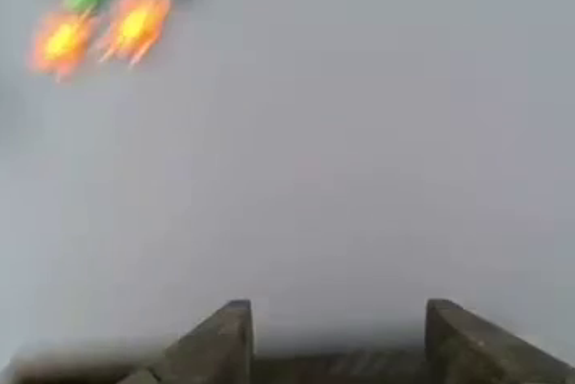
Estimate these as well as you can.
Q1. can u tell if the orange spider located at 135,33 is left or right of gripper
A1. From the hand's current position, the orange spider located at 135,33 is to the left.

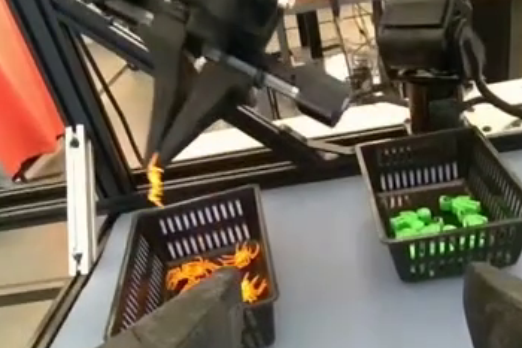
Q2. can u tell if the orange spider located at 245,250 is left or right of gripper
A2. From the hand's current position, the orange spider located at 245,250 is to the left.

